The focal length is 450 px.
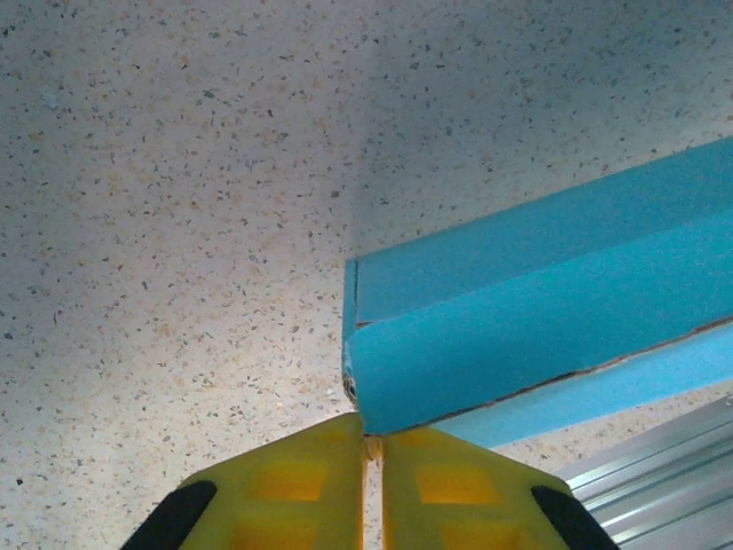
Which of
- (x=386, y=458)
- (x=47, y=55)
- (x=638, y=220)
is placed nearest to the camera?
(x=386, y=458)

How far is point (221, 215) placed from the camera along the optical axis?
0.22 metres

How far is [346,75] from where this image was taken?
208mm

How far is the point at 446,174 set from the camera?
0.717 ft

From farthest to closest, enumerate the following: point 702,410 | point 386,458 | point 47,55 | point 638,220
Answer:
point 702,410 > point 47,55 > point 638,220 > point 386,458

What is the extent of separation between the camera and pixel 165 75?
0.20 m

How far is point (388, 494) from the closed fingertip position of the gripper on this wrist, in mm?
31

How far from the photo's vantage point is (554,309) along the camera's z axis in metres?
0.09

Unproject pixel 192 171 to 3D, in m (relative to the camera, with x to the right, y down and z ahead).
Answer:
(-0.083, -0.049, 0.212)

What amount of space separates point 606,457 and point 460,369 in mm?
218

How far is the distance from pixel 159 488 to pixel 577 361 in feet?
0.77

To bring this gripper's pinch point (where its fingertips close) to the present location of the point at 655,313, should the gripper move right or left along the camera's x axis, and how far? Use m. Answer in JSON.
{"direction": "right", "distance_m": 0.056}

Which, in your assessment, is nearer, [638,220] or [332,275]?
[638,220]

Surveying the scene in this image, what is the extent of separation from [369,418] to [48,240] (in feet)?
0.68

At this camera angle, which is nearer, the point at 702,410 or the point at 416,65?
the point at 416,65

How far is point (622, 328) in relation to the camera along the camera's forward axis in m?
0.09

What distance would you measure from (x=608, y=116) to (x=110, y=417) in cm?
29.5

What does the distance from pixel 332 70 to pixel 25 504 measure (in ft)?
0.90

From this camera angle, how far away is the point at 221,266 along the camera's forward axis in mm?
220

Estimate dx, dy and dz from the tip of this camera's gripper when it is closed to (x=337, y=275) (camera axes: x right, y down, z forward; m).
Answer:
(-0.016, -0.034, 0.131)

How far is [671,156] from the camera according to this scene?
8.42 inches

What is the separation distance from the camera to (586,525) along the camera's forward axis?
54 millimetres

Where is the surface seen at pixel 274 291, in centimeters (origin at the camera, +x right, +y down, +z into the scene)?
(-4.6, 0.9, 22.3)

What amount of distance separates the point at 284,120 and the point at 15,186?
13.1 centimetres

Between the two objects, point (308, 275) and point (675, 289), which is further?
point (308, 275)

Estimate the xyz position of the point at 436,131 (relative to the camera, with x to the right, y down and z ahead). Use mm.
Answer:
(34, -69, 215)

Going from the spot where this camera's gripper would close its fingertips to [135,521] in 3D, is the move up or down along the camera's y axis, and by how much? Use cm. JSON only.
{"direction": "down", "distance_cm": 10.0}
